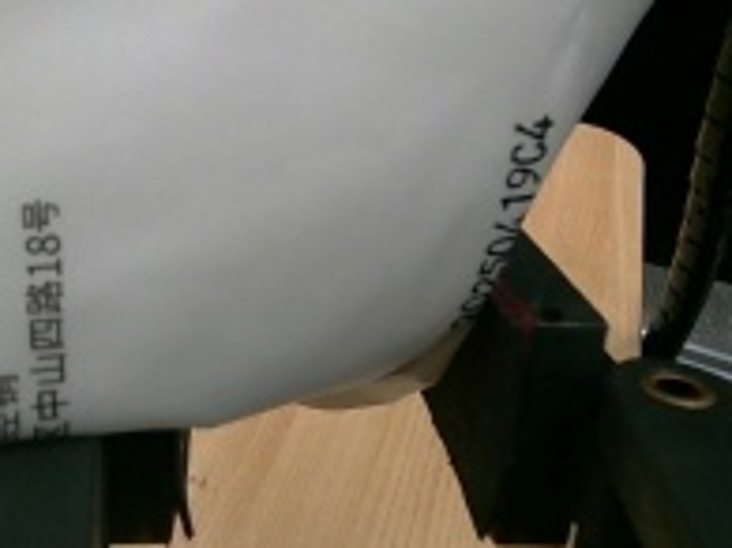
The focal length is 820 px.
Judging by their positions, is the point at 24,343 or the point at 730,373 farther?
the point at 730,373

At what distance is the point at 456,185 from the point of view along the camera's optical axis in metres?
0.067

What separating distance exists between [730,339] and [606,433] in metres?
1.272

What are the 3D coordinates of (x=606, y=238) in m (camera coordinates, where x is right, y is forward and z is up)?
(0.089, 0.327, 0.014)

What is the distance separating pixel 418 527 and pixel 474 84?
17.1 cm

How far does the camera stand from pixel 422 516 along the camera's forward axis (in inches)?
8.58

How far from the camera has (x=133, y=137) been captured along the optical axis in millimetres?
56

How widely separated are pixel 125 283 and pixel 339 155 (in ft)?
0.061

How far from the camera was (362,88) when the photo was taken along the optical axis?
2.37 inches

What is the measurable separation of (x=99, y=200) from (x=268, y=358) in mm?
19

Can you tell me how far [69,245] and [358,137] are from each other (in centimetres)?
2.3

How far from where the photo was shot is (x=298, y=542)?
0.673 feet

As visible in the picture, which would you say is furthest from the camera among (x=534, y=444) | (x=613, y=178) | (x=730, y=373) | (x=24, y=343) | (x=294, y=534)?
(x=730, y=373)

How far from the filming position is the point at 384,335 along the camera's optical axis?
2.86 inches

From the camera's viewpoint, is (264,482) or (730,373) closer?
(264,482)

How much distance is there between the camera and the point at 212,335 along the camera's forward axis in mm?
63

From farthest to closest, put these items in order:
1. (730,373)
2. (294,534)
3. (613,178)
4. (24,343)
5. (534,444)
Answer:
(730,373) → (613,178) → (294,534) → (534,444) → (24,343)

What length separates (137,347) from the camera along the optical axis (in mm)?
61

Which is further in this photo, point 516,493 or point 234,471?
point 234,471

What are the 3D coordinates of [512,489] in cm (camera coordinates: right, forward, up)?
(1.3, 8.1, -2.0)

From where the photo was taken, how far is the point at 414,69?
0.201 ft

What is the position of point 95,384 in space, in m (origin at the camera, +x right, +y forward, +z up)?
(-0.021, 0.061, -0.009)
